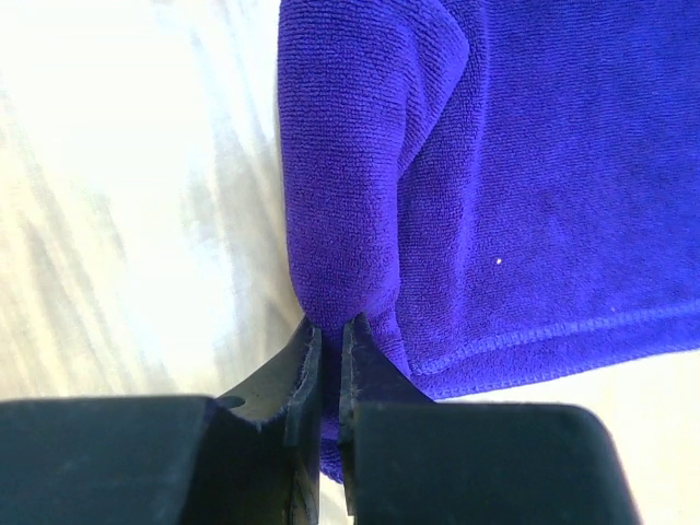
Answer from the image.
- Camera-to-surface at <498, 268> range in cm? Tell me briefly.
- Approximately 16.9 centimeters.
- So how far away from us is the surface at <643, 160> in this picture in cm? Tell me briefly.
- 16.7 centimeters, roughly.
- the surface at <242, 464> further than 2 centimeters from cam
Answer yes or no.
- yes
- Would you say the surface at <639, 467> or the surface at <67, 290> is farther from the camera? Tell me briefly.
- It's the surface at <639, 467>.
